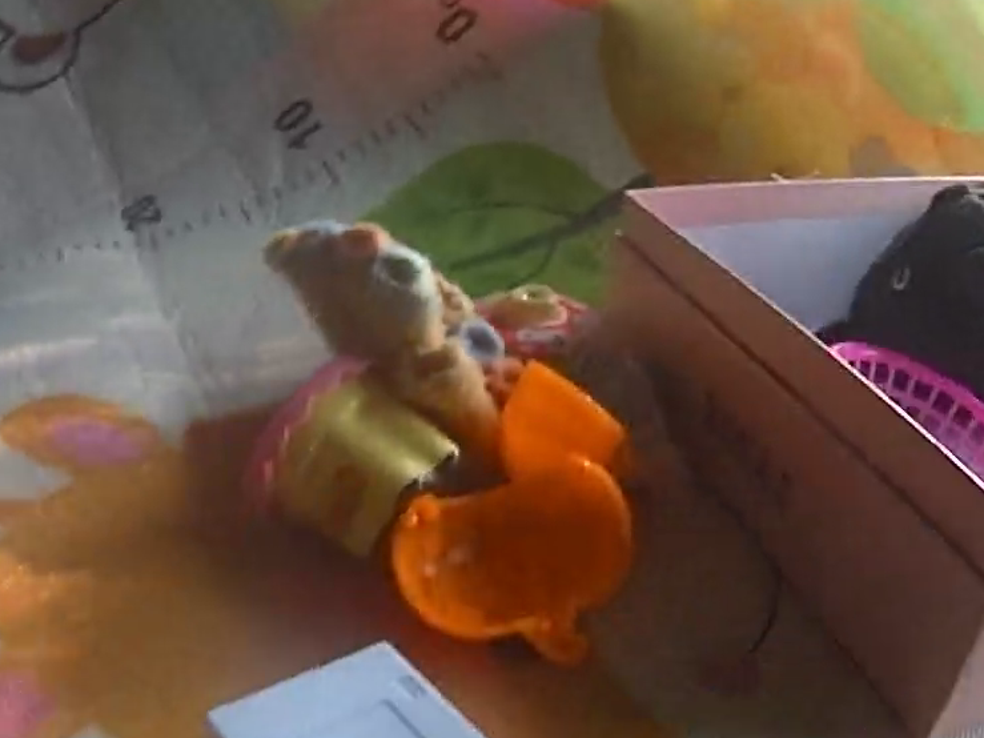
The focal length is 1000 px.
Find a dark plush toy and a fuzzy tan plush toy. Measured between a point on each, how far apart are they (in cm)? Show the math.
Dark plush toy: pixel (972, 285), depth ≈ 26.3 cm
Fuzzy tan plush toy: pixel (373, 297), depth ≈ 25.2 cm
Offset in the image plane ≈ 18.8 cm
Depth offset = 26.3 - 25.2 = 1.1 cm
Total distance = sqrt(offset in the image plane^2 + depth offset^2) = sqrt(18.8^2 + 1.1^2) = 18.8 cm
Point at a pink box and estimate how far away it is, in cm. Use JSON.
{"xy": [966, 604], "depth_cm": 19.2}
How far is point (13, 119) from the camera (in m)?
0.561
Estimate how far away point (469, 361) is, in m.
0.257
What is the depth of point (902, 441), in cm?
20.7
